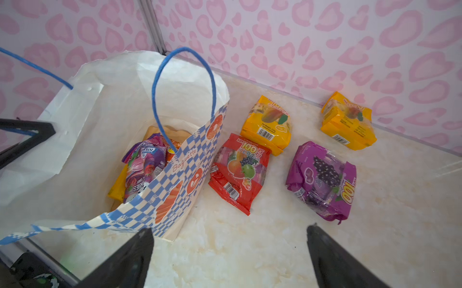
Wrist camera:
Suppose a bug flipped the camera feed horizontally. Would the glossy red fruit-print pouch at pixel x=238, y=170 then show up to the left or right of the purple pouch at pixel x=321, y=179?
right

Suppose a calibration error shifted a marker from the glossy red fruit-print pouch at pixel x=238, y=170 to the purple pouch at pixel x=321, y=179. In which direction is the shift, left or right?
right

